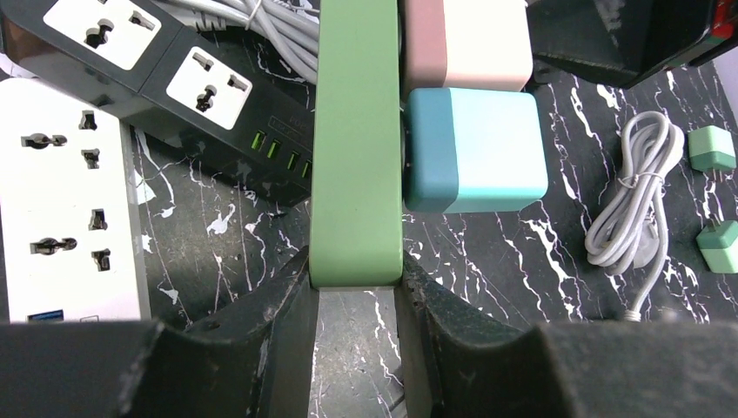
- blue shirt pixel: not in this picture
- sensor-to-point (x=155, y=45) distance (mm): 177
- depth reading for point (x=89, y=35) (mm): 163
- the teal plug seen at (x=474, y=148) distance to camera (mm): 125
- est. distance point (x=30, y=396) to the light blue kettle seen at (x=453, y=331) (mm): can't see any light blue kettle
